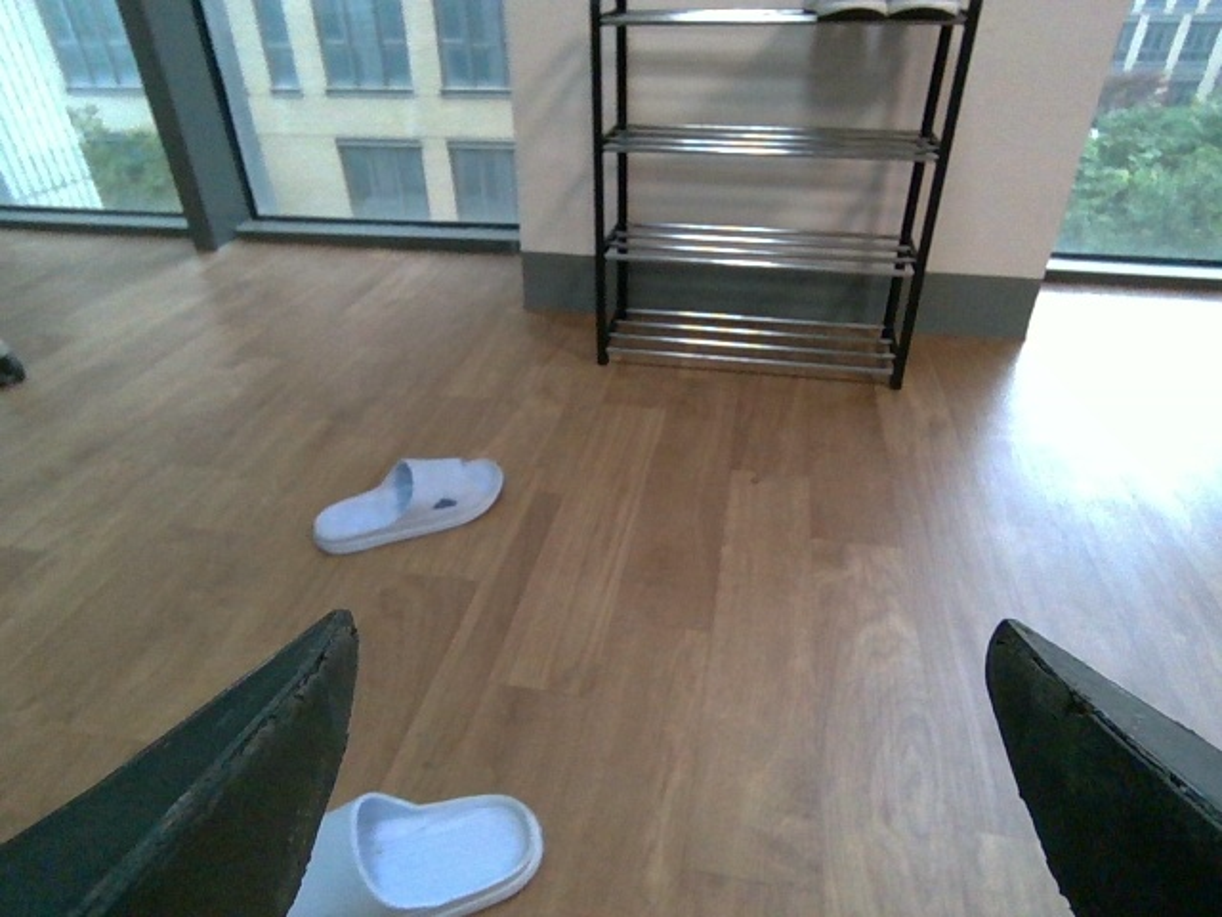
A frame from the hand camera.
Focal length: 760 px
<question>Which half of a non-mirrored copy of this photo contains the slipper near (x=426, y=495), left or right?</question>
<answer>Left</answer>
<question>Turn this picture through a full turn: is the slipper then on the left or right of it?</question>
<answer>Left</answer>
